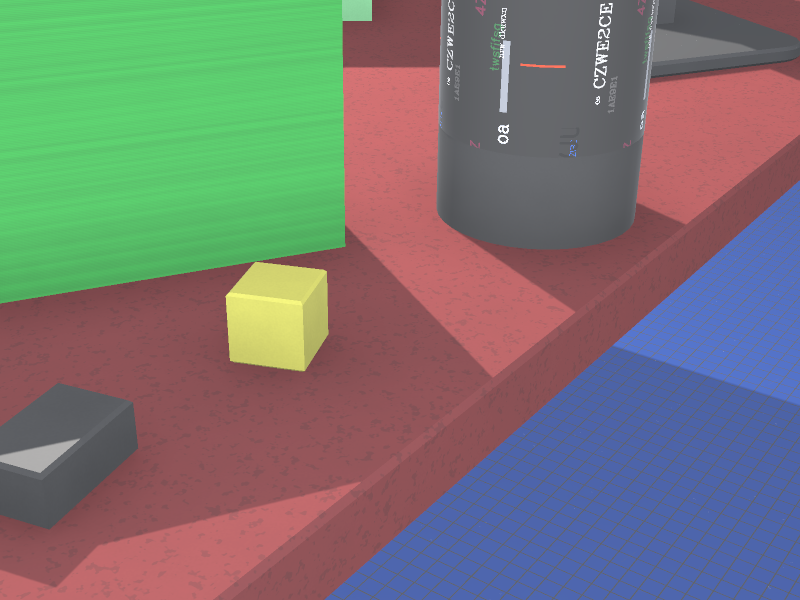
Out of the block at pixel (61, 452) and the spot at (433, 153), the one further from the camera is the spot at (433, 153).
Out of the spot at (291, 4) and the spot at (374, 217), the one further from the camera is the spot at (374, 217).
Out of the spot at (416, 151) and the spot at (426, 556), the one further from the camera is the spot at (426, 556).
Out of the spot at (248, 225) and the spot at (553, 470), the one further from the camera is the spot at (553, 470).
The real-world distance between the block at pixel (61, 452) and the spot at (433, 153) is approximately 311 mm.
The segment joining the spot at (553, 470) and the spot at (416, 151) has a length of 902 mm.
The segment joining the spot at (248, 225) and the spot at (291, 4) has a length of 87 mm.
